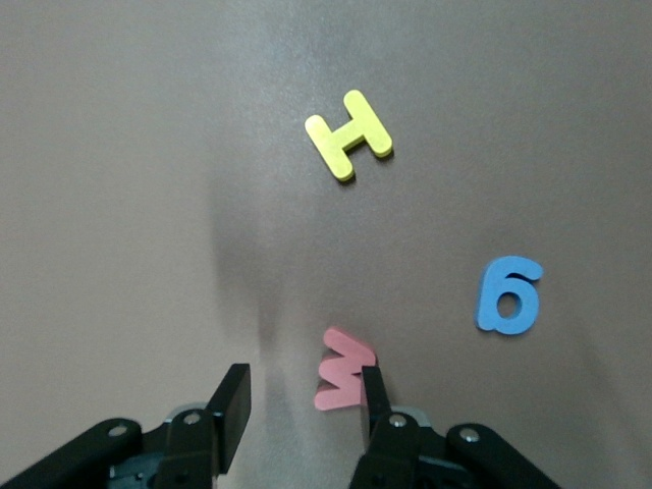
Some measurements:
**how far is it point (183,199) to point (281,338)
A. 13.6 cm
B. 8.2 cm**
B. 8.2 cm

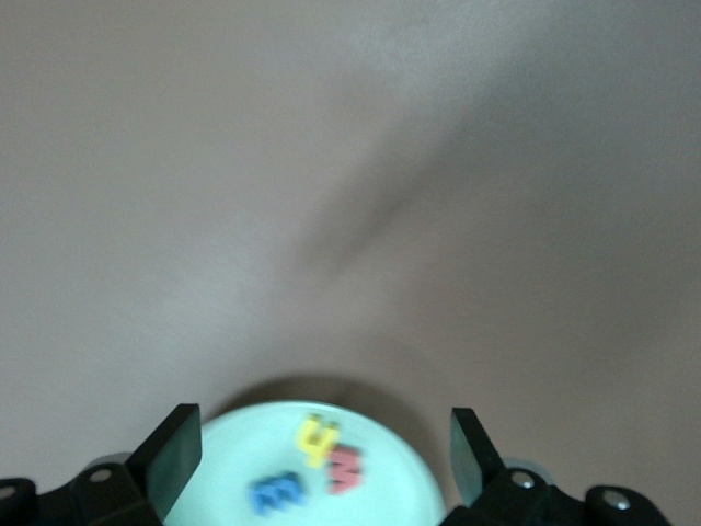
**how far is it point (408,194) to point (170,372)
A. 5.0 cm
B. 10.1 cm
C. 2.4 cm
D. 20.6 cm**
D. 20.6 cm

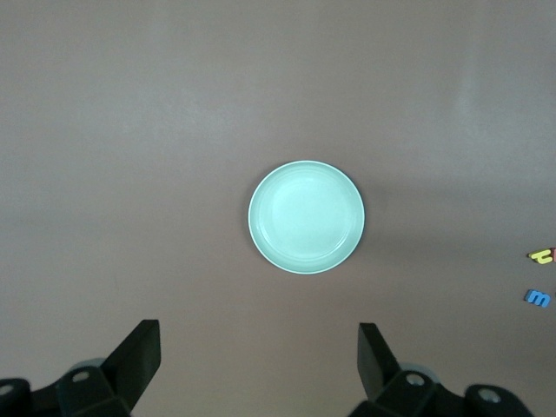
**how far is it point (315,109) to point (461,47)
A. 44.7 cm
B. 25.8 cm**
B. 25.8 cm

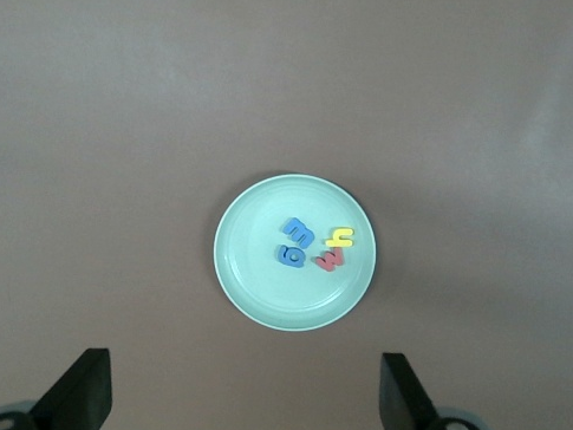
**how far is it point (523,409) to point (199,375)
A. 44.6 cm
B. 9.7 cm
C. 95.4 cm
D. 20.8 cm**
A. 44.6 cm

